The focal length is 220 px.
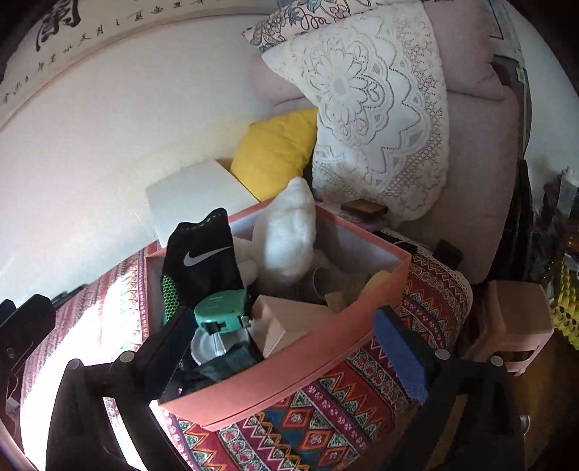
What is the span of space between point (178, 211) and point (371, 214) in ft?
1.803

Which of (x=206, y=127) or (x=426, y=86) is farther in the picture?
(x=206, y=127)

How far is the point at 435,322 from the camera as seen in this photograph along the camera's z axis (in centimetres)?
31.4

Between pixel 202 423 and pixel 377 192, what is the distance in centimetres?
58.5

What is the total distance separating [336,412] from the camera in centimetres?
23.5

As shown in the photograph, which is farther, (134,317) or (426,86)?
(134,317)

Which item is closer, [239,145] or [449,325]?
[449,325]

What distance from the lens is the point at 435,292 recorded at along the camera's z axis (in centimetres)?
35.5

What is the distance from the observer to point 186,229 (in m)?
0.280

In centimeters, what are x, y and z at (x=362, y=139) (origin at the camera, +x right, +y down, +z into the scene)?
(18.8, -26.1, 48.0)

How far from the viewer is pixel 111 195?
646 millimetres

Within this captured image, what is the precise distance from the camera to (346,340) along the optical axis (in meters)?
0.257

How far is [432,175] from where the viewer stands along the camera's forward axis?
388 millimetres

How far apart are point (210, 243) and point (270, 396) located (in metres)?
0.207

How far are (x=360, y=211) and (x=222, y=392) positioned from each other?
48.4 cm

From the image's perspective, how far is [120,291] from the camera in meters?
0.535

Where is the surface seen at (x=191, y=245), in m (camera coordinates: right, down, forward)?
(-0.114, -0.001, 0.257)

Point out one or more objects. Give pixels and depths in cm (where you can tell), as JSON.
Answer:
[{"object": "open salmon-pink box", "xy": [289, 366], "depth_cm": 21.6}, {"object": "lace-covered cushion", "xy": [373, 108]}]
